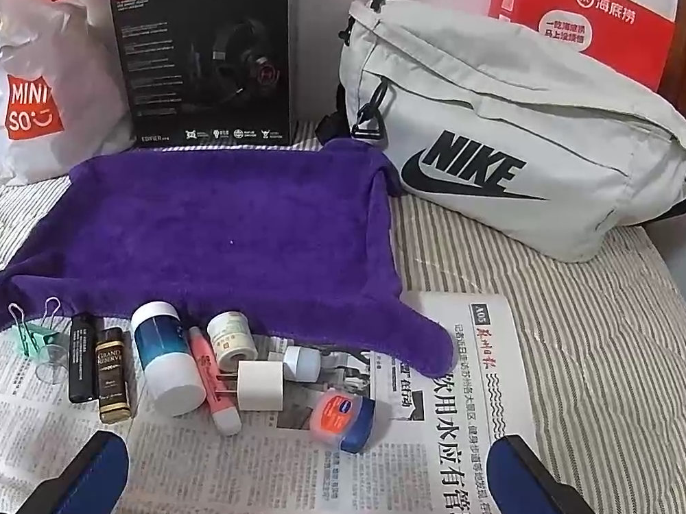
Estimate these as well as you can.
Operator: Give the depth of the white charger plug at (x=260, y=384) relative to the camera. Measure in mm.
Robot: 255 mm
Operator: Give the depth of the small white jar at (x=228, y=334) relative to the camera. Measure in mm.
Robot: 275 mm
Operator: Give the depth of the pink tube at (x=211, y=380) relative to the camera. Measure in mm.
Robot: 272 mm
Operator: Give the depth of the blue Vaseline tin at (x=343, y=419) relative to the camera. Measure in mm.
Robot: 244 mm
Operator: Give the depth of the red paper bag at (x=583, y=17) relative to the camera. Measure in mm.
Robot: 304 mm
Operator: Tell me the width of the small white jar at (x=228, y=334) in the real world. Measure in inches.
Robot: 1.1 in
